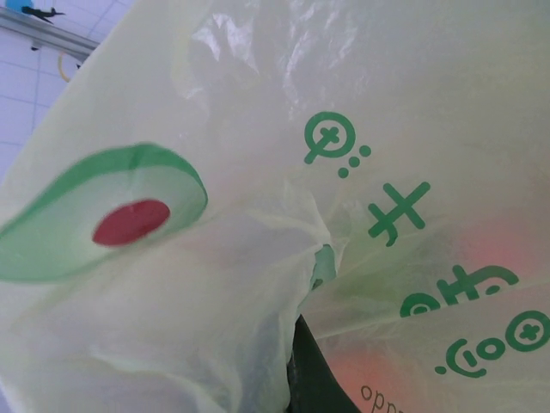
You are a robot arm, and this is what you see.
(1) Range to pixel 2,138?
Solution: 65.9 centimeters
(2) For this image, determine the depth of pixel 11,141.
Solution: 67.0 centimeters
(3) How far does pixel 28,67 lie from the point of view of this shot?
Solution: 69.4 centimeters
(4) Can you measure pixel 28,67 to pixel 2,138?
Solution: 16.0 centimeters
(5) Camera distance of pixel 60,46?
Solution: 72.0 centimeters
